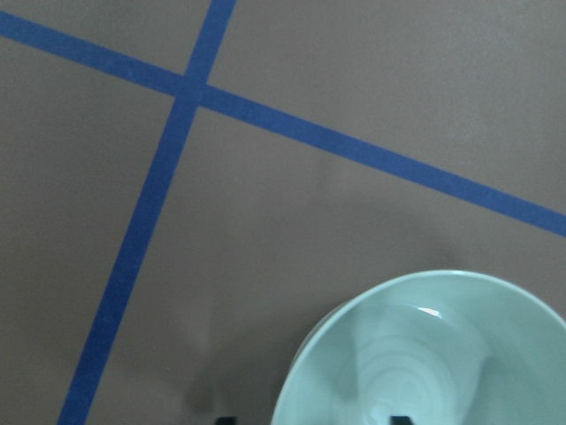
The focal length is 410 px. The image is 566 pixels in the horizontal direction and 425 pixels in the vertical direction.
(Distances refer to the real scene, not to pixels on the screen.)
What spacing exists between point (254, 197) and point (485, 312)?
113 mm

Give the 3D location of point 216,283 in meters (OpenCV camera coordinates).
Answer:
(-0.028, 0.029, 0.171)

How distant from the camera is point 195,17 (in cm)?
17.8

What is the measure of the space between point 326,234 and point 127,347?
0.307 feet

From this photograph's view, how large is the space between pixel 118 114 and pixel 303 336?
0.397 ft

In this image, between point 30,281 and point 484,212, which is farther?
point 484,212

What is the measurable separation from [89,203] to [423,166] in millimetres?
144

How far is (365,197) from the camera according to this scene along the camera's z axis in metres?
0.182

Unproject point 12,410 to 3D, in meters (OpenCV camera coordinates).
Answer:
(-0.105, 0.075, 0.158)

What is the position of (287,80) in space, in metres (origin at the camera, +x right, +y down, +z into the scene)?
(0.002, -0.059, 0.181)

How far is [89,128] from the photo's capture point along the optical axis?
16.9 cm

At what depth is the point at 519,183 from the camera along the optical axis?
0.631 feet

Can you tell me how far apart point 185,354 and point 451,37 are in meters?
0.185

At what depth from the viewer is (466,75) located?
192 mm

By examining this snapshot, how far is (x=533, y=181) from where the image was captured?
193 mm

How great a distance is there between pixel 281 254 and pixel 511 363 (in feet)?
0.368

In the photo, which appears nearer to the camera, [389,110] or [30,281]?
[30,281]

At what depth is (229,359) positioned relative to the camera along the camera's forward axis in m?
0.170

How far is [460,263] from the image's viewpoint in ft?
0.610

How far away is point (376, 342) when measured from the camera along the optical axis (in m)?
0.178
